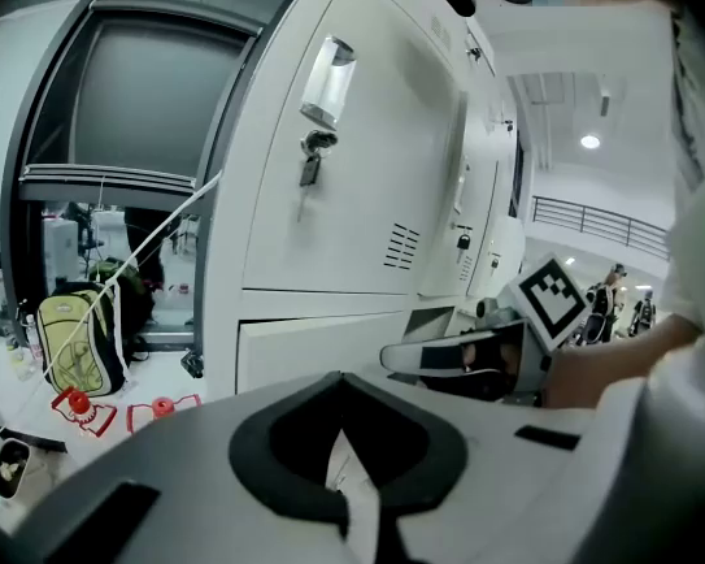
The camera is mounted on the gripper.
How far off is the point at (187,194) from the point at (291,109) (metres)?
I get 0.768 m.
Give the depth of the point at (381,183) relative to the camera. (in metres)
Its depth is about 0.217 m.
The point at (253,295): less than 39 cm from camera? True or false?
True
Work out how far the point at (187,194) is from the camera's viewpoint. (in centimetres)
Its depth is about 57.7 cm.
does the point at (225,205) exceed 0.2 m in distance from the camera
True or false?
False
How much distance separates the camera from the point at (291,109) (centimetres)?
About 12.9 cm.
